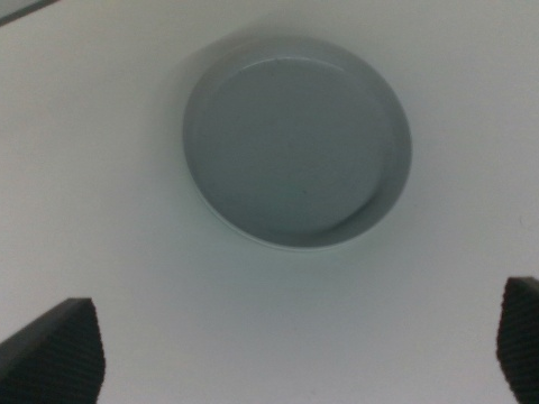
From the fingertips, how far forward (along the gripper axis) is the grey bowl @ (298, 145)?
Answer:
31.0 cm
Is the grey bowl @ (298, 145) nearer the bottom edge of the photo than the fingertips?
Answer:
no
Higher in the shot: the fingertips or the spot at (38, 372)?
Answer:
the fingertips
